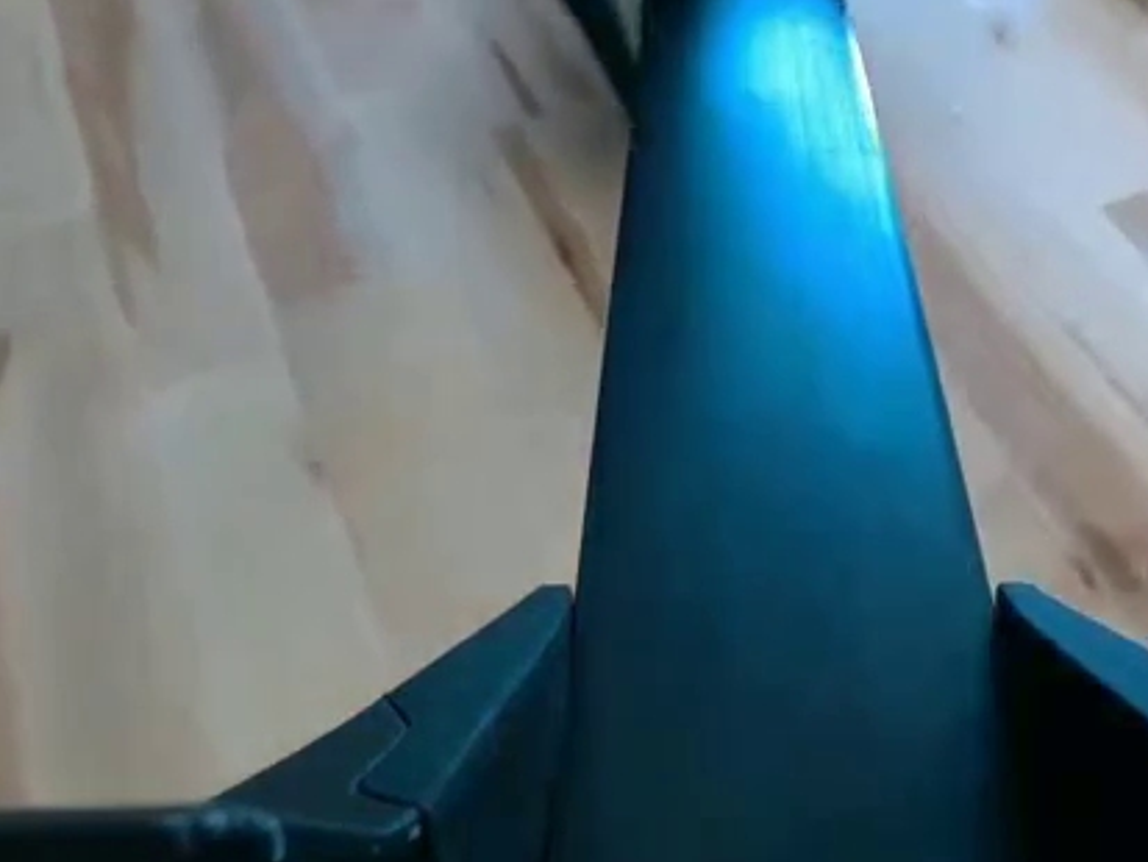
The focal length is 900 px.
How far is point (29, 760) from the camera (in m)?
0.216
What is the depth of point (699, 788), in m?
0.082
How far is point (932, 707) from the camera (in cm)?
8.7
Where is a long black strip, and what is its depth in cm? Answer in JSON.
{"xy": [776, 832], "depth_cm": 7.9}
